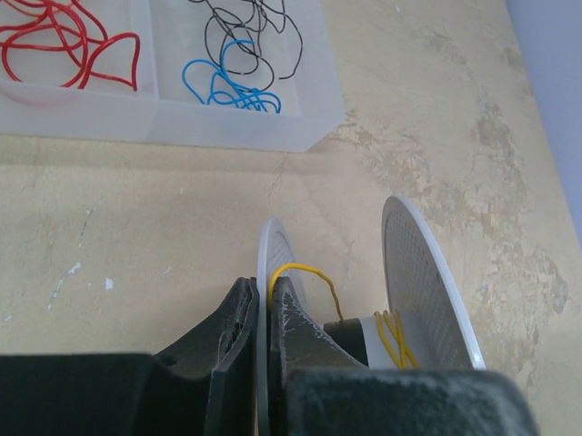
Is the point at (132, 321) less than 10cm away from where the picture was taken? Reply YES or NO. NO
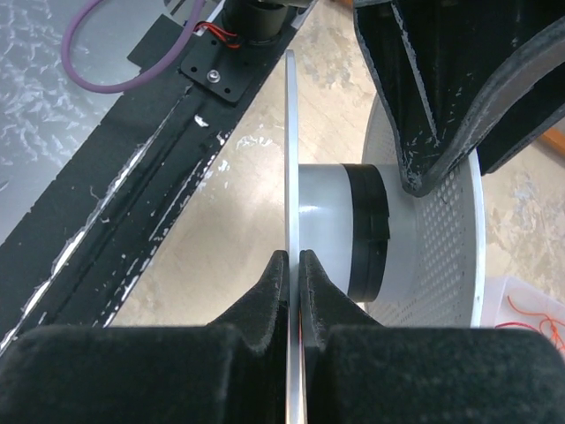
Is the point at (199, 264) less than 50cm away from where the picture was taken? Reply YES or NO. YES
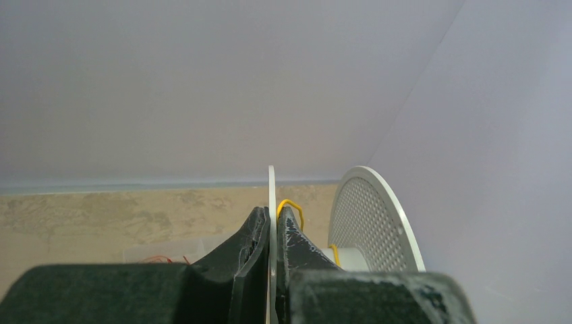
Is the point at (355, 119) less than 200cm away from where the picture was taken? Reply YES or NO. YES
